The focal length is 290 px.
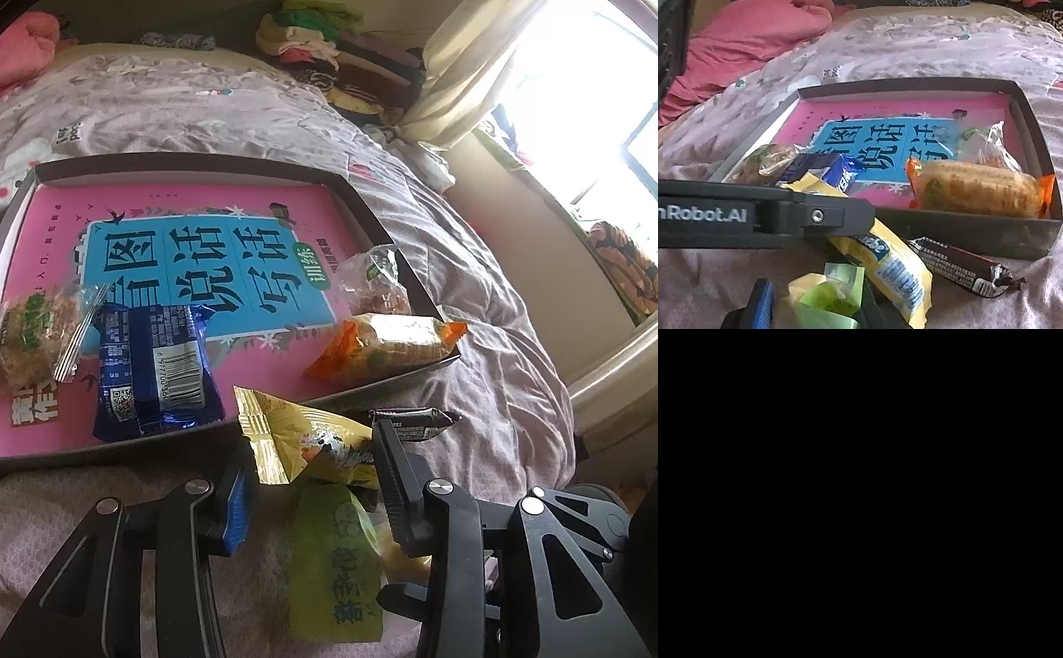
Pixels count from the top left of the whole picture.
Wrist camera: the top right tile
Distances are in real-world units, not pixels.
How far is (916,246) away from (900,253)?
1.17 inches

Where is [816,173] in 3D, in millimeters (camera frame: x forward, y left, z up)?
(227, 35, -7)

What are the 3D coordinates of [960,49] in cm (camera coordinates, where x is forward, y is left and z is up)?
(58.8, -23.6, 26.9)

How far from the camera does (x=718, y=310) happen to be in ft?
0.546

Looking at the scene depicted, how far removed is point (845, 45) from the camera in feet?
2.341

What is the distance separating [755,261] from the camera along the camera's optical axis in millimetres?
198

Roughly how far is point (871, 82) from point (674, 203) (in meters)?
0.338

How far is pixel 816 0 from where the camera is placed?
1.231 meters

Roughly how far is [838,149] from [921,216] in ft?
0.499

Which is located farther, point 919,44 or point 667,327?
point 919,44

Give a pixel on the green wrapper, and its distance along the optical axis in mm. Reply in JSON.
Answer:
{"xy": [828, 306], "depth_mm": 105}

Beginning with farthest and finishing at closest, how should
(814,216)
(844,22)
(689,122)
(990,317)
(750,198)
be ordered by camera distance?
(844,22), (689,122), (990,317), (814,216), (750,198)

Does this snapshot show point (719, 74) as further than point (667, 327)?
Yes

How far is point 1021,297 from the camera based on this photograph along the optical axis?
0.143m

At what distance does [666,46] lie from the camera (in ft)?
0.314

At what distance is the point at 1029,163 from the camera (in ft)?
0.720

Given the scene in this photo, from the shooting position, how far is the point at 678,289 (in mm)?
181

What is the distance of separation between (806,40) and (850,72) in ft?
1.663
